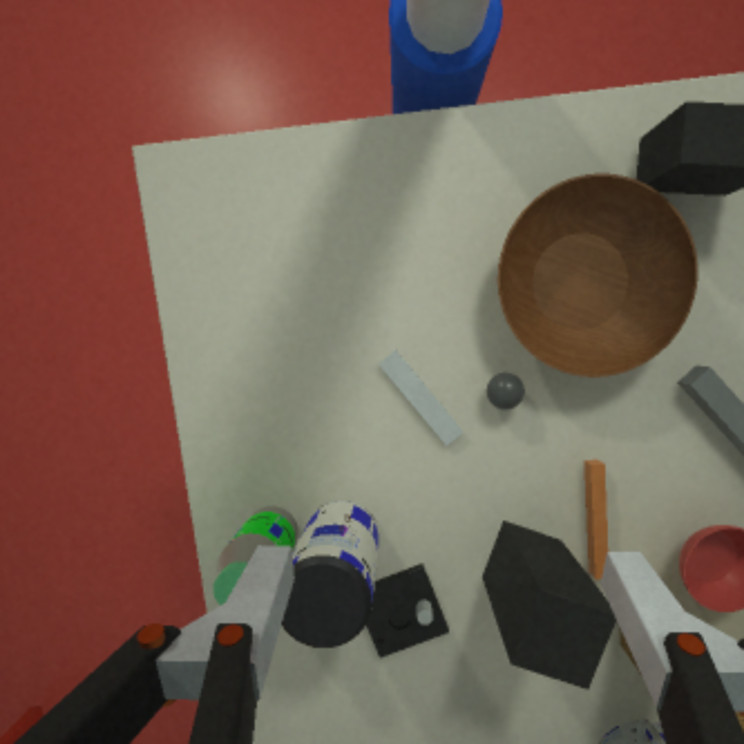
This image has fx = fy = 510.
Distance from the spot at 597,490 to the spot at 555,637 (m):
0.144
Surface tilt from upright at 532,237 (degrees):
48
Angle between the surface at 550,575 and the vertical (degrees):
0
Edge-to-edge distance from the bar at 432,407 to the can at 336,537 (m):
0.091
